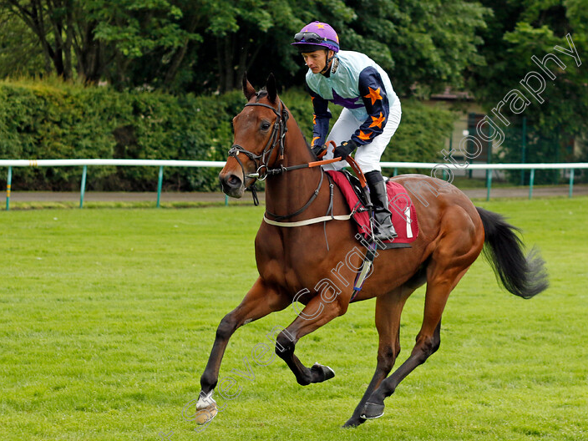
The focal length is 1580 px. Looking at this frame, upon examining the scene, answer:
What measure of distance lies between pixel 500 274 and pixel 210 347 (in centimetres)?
252

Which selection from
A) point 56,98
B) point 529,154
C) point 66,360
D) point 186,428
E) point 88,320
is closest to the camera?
point 186,428

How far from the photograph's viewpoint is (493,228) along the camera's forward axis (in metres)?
12.0

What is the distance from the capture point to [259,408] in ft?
33.9

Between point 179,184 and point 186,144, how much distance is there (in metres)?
1.04

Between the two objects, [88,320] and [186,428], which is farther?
[88,320]

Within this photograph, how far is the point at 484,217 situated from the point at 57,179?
61.9 ft

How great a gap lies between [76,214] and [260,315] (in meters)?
18.0

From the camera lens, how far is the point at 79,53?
114ft

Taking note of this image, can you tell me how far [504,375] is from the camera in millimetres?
12184

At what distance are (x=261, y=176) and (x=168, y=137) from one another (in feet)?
80.3

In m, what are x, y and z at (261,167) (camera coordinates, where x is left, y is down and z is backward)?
(0.17, -0.28, -8.44)

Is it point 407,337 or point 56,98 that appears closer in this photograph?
point 407,337

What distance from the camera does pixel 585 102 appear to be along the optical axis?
46282 millimetres

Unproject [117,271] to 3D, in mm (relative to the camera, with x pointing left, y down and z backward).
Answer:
(2160, 628, -19345)

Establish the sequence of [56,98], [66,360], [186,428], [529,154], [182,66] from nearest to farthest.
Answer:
[186,428]
[66,360]
[56,98]
[182,66]
[529,154]

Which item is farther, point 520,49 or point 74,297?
point 520,49

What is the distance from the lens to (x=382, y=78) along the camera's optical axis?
9.77m

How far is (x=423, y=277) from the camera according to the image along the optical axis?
11228 mm

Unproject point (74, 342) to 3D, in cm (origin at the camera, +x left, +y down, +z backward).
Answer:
(181, 101, -1305)

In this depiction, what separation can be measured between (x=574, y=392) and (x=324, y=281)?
3098 millimetres

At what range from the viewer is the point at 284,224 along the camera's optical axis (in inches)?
354

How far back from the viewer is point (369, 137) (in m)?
9.65
